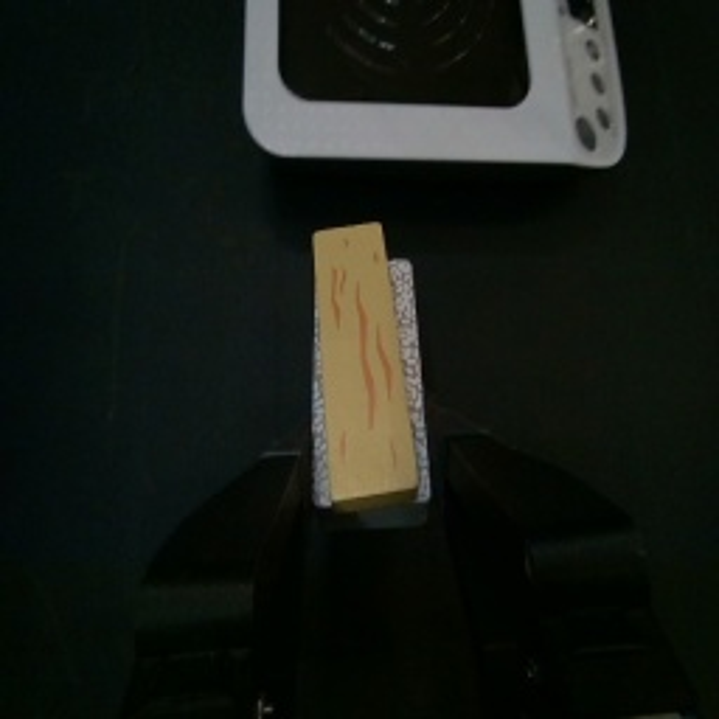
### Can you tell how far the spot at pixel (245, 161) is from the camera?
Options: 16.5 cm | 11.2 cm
16.5 cm

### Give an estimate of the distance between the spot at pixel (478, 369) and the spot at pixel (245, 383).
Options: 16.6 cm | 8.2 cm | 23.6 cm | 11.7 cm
8.2 cm

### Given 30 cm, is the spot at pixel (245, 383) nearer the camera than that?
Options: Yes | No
Yes

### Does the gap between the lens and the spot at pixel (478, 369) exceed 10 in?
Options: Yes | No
No

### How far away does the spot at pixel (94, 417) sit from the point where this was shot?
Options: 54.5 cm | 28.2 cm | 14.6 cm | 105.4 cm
14.6 cm

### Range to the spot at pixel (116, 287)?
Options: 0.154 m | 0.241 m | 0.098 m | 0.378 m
0.154 m

